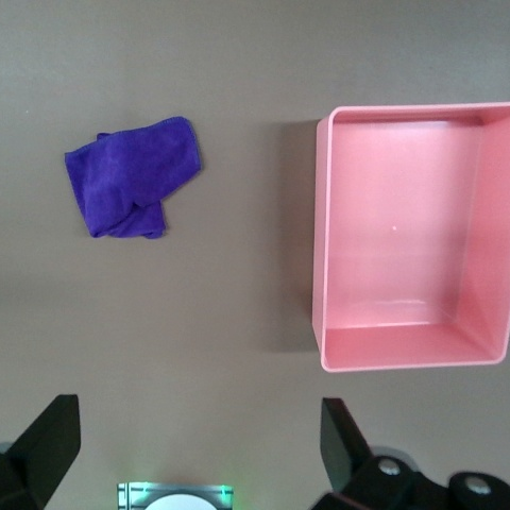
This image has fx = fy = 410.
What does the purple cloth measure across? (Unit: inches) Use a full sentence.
The purple cloth is roughly 6.6 inches across.
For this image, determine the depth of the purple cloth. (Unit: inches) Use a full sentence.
The range from the camera to the purple cloth is 20.1 inches.
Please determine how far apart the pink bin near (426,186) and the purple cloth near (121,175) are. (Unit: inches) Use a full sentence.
The 3D distance between the pink bin near (426,186) and the purple cloth near (121,175) comes to 15.9 inches.
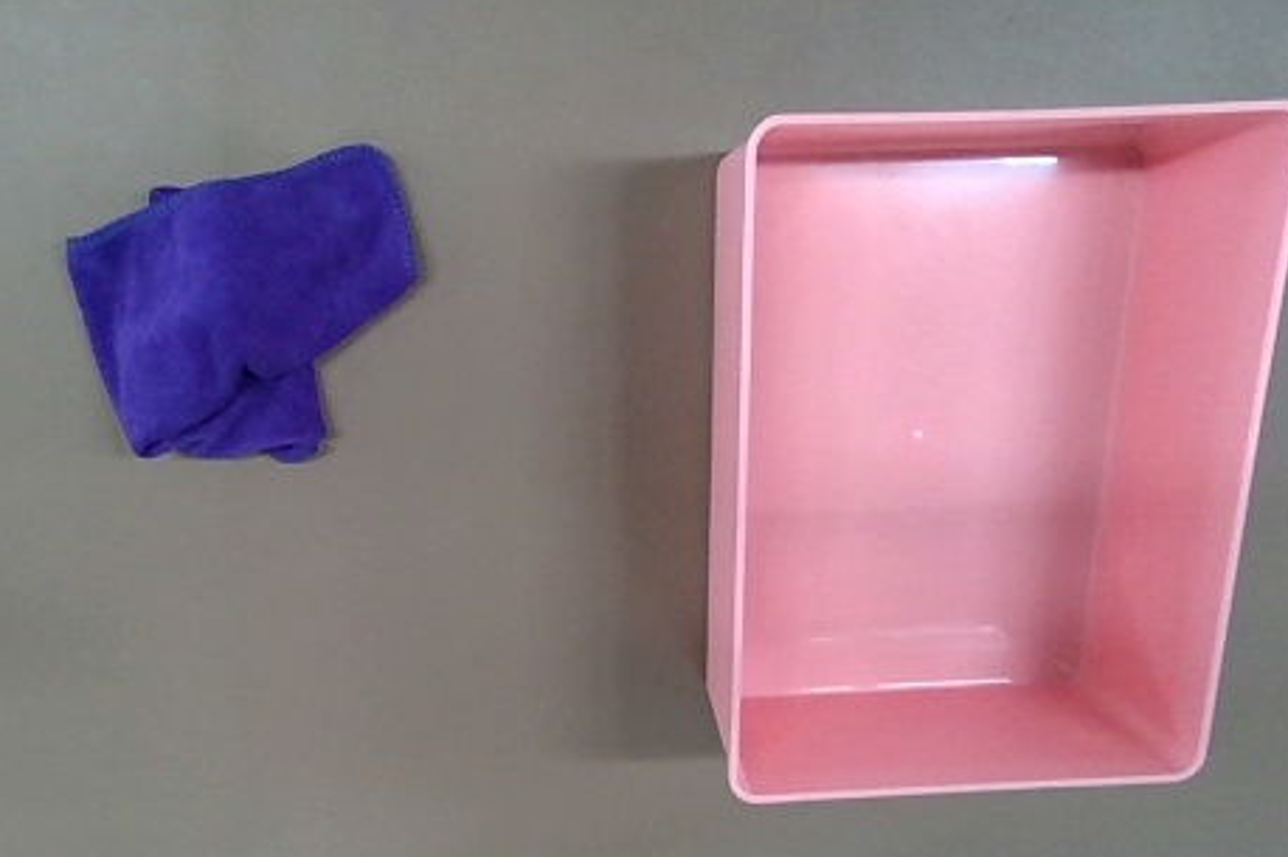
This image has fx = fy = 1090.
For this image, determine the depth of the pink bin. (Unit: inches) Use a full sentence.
The range from the camera to the pink bin is 22.4 inches.
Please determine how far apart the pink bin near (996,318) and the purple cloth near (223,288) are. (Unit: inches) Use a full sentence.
The 3D distance between the pink bin near (996,318) and the purple cloth near (223,288) comes to 15.6 inches.
